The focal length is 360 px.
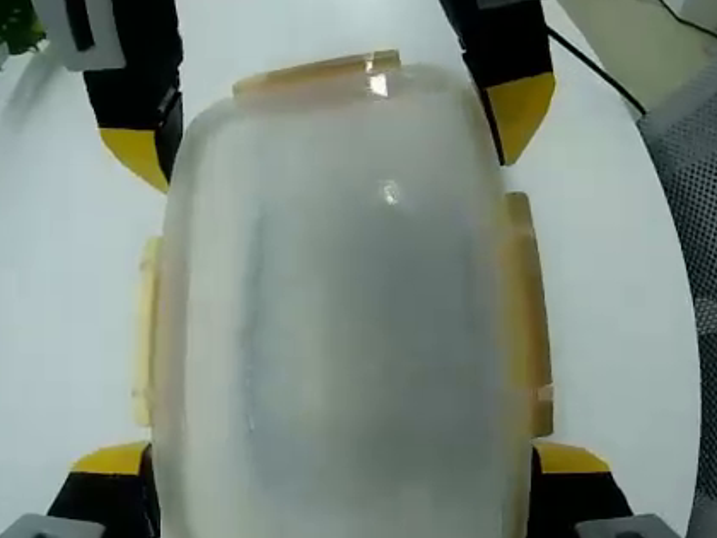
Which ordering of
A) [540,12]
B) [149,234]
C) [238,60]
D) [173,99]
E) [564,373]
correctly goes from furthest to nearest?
[238,60] → [149,234] → [564,373] → [173,99] → [540,12]

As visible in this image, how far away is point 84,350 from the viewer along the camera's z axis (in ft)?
0.608

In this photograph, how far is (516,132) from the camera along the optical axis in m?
0.098

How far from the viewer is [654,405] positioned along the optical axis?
123 mm

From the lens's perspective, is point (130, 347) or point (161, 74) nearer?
point (161, 74)

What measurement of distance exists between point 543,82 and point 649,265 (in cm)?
12.6

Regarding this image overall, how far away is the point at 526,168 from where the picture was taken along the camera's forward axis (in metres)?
0.168

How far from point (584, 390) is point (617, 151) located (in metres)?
0.134

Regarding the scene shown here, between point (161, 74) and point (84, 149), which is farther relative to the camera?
point (84, 149)

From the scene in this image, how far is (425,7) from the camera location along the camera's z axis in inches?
8.42

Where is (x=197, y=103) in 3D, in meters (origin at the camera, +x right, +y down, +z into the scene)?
(-0.115, -0.119, 0.222)

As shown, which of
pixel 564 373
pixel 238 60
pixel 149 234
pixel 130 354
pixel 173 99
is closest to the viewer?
pixel 173 99

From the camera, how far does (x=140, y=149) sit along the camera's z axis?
0.096 metres

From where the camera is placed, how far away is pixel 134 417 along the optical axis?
167 millimetres

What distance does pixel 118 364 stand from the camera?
0.178 m

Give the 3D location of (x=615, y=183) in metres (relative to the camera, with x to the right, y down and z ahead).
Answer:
(0.139, -0.047, 0.157)

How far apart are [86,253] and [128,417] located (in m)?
0.122

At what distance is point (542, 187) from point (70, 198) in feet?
1.113

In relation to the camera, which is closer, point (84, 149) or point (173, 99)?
point (173, 99)

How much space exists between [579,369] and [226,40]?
0.329m

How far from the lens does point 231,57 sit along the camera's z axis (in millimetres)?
231

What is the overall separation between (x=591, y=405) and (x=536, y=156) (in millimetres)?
127

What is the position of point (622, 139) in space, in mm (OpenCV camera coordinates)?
(156, -78, 163)
